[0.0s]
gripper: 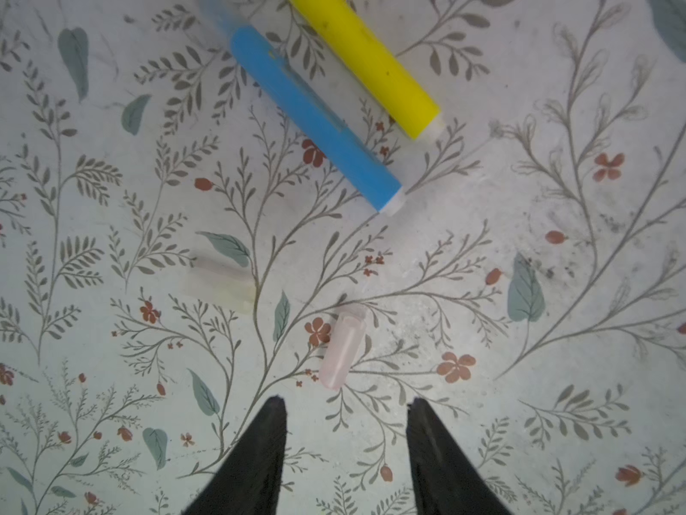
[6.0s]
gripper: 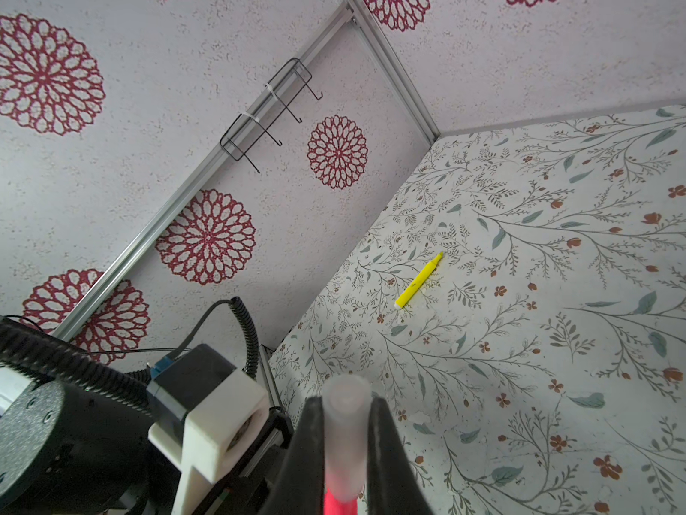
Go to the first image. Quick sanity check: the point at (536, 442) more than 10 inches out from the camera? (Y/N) N.
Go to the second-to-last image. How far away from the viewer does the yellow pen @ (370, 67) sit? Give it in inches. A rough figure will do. 4 inches.
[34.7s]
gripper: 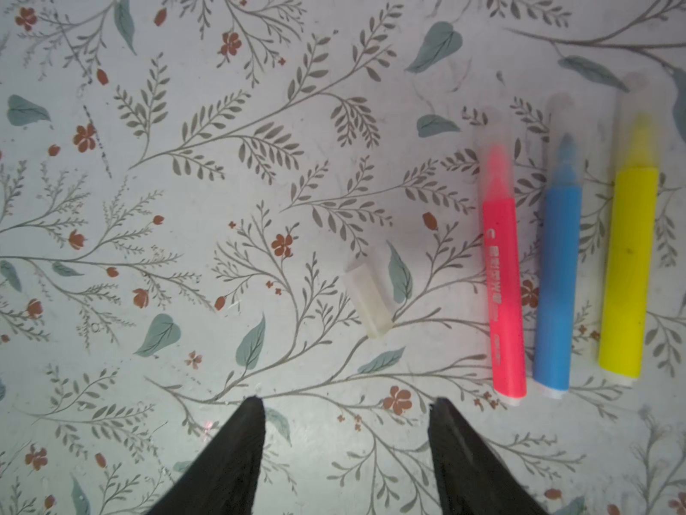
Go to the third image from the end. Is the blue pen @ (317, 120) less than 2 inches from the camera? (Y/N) N.
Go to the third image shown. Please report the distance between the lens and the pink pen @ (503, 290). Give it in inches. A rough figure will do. 6 inches.
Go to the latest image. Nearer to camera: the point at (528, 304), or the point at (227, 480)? The point at (227, 480).
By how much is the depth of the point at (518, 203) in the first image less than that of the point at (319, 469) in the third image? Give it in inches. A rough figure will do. 2 inches.
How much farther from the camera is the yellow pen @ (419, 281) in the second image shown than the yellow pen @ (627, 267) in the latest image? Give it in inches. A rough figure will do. 14 inches.
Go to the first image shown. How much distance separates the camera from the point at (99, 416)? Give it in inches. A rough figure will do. 8 inches.
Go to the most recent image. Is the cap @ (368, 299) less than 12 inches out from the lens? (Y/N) Y.
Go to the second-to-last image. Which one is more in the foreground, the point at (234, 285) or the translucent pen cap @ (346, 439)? The translucent pen cap @ (346, 439).
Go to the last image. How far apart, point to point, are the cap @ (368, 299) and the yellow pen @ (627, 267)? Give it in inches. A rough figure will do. 5 inches.
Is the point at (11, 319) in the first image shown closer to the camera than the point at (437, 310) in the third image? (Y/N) N.
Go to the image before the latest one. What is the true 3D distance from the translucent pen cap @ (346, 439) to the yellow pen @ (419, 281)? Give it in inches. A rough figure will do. 17 inches.
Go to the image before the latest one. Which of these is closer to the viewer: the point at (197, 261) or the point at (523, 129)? The point at (523, 129).
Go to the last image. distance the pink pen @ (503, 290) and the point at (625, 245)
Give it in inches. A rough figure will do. 2 inches.
